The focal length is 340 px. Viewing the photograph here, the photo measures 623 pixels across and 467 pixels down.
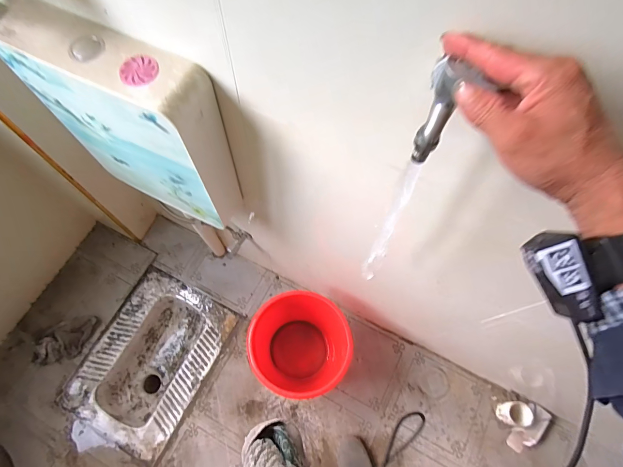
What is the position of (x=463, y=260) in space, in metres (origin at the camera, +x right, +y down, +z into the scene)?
(0.273, 0.052, 0.640)

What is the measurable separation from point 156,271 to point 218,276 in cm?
25.0

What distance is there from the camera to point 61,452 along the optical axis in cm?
99.7

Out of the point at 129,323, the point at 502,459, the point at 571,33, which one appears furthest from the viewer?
the point at 129,323

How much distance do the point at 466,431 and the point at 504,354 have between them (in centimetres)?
28.5

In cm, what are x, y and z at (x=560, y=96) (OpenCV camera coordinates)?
(16.5, -9.0, 25.1)

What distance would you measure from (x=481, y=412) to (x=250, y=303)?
86.5 centimetres

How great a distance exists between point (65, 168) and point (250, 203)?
526 mm

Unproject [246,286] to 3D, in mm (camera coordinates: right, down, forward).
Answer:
(-253, 207, 1274)

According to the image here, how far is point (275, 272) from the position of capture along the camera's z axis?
1.30 metres

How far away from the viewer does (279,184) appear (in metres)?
0.70

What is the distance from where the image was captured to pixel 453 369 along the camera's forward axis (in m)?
1.19

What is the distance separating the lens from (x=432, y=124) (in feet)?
1.11

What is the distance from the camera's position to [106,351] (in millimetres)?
1162

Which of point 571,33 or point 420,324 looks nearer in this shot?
point 571,33

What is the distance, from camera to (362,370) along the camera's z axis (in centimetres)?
116.8

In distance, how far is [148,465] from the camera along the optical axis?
1010mm

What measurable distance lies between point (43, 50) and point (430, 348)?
126.1cm

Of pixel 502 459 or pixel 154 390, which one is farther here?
pixel 154 390

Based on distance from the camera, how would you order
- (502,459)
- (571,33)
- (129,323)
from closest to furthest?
(571,33), (502,459), (129,323)

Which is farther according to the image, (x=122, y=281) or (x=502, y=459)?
(x=122, y=281)

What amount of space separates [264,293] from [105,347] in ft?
2.01

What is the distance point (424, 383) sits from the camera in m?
1.16
